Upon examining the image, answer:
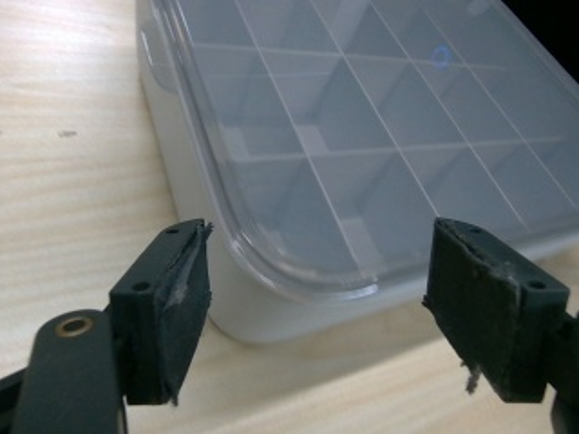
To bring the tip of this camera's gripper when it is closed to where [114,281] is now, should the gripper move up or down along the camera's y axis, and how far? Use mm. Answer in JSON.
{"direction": "down", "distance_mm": 23}

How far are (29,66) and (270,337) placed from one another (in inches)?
8.42

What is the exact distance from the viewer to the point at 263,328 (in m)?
0.17

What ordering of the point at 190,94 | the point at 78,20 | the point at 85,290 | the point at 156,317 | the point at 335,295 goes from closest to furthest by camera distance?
the point at 156,317, the point at 335,295, the point at 190,94, the point at 85,290, the point at 78,20

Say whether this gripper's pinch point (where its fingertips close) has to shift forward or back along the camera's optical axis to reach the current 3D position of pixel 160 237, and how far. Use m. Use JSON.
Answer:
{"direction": "back", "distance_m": 0.024}

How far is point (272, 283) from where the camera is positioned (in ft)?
0.42

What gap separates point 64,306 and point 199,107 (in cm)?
10.8

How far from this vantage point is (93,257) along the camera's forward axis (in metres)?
0.19

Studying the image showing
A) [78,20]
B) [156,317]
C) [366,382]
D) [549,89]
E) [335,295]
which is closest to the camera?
[156,317]

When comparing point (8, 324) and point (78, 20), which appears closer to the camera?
point (8, 324)

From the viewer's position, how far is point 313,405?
0.633ft

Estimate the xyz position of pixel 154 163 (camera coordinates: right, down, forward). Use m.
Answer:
(-0.080, -0.031, 0.231)

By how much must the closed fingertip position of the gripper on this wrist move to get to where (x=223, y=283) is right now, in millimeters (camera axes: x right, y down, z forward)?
(-36, 18, 41)

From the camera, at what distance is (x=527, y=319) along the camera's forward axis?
2.69 inches

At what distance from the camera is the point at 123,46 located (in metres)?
0.27

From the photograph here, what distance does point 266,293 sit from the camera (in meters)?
0.13

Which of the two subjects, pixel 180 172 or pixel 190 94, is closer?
pixel 190 94

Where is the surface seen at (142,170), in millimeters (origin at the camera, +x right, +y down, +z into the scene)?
(-85, -27, 225)

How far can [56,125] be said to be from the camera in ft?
0.72

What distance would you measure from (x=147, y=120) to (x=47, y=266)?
0.355ft

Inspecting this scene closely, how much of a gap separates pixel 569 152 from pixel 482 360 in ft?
0.83

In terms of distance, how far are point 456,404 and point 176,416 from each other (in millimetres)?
155

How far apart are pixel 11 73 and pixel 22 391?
9.43 inches

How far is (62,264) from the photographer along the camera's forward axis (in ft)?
0.60

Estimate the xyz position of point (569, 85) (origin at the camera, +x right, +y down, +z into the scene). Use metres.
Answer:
(0.223, -0.105, 0.312)

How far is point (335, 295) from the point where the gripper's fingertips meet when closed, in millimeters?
30

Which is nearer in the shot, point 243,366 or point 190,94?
point 190,94
